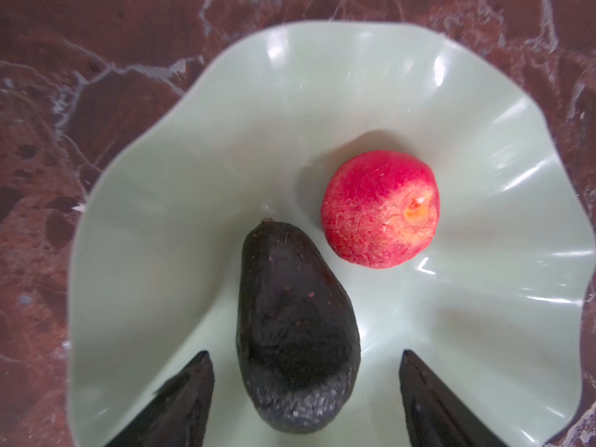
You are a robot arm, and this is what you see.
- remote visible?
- Nope.
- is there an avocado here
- Yep.
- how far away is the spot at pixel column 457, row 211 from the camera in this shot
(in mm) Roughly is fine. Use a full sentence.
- In this image, the depth of the spot at pixel column 457, row 211 is roughly 148 millimeters.
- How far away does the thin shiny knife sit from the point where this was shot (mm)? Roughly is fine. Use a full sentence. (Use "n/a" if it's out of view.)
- n/a
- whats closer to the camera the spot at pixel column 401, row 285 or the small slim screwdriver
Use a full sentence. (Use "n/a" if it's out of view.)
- n/a
